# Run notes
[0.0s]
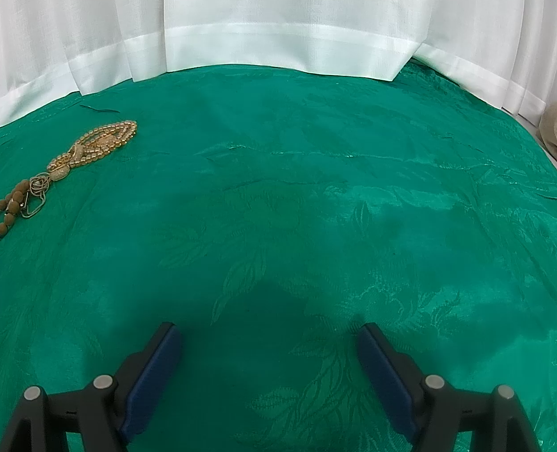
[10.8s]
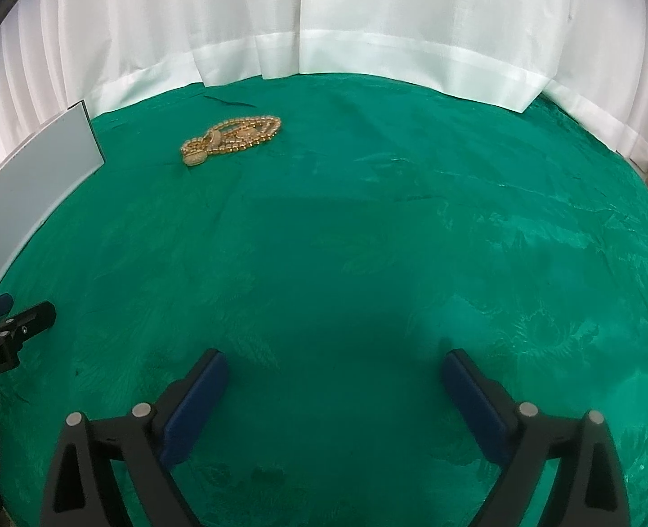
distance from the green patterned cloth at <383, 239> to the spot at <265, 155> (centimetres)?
13.3
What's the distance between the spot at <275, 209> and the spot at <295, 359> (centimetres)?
9.9
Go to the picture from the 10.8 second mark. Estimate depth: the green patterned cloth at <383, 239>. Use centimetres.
15.2
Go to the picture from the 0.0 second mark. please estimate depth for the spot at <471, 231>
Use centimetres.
16.0
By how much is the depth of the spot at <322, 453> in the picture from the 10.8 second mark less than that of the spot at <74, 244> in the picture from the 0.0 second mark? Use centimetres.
5.8
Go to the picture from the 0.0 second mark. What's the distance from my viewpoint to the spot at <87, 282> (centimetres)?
12.5
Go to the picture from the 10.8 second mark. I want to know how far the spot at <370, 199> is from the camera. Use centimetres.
17.5
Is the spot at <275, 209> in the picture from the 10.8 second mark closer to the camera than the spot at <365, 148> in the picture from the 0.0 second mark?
Yes.
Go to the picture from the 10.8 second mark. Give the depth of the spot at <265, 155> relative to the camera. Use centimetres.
22.0
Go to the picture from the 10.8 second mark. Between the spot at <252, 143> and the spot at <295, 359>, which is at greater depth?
spot at <252, 143>
